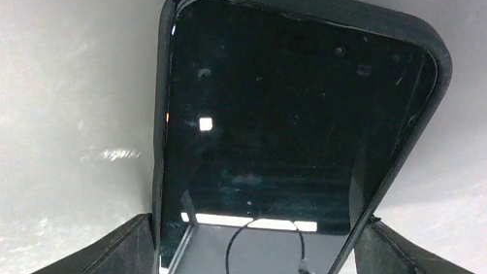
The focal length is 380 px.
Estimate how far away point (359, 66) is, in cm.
10.0
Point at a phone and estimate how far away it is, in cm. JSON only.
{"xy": [298, 95], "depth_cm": 10.5}
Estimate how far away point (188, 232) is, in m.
0.144
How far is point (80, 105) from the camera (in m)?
0.118
